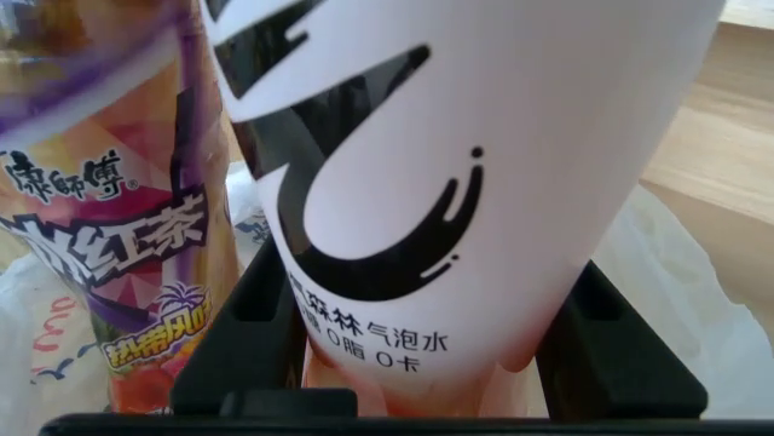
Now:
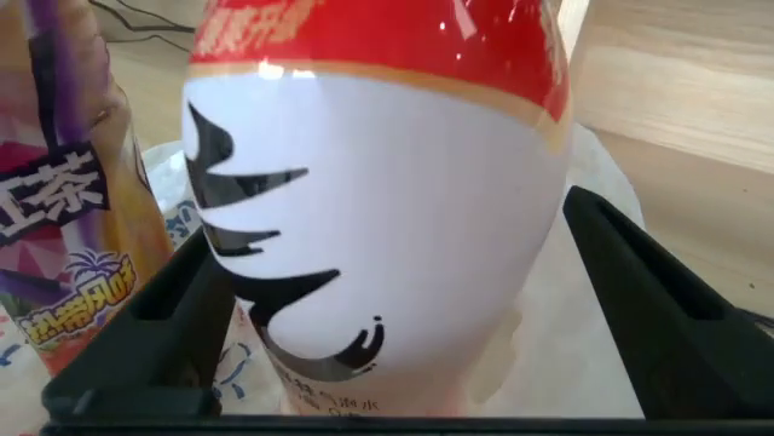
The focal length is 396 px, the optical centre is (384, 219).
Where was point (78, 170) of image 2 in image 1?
[190, 210]
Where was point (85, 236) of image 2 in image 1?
[180, 270]
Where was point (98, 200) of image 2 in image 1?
[198, 237]
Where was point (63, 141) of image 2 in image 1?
[184, 184]
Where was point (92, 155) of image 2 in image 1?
[203, 196]
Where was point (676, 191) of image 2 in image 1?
[706, 245]
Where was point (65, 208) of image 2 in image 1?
[170, 245]
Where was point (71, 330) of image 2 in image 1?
[147, 356]
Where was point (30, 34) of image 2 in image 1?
[180, 89]
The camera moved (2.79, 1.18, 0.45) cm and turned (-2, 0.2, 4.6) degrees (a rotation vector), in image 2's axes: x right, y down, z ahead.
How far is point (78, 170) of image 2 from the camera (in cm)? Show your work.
Match in image 1: (190, 210)
Lens distortion: small
Without the rotation = (190, 210) rotated by (2, -0.2, -4.6) degrees = (187, 212)
Parallax in x = 187 − 78 = 109 px
Pixels from centre = 187 − 384 = -197 px
Depth = (focal length × move right − pixels from centre × move ahead) ÷ parallax = (396 × 2.79 − (-197) × 0.45) ÷ 109 = (1104.84 − (-88.65)) ÷ 109 = 1193.49 ÷ 109 = 10.9 cm
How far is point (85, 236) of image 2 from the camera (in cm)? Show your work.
Match in image 1: (180, 270)
Lens distortion: small
Without the rotation = (180, 270) rotated by (2, -0.2, -4.6) degrees = (183, 272)
Parallax in x = 183 − 85 = 98 px
Pixels from centre = 183 − 384 = -201 px
Depth = (focal length × move right − pixels from centre × move ahead) ÷ parallax = (396 × 2.79 − (-201) × 0.45) ÷ 98 = (1104.84 − (-90.45)) ÷ 98 = 1195.29 ÷ 98 = 12.2 cm
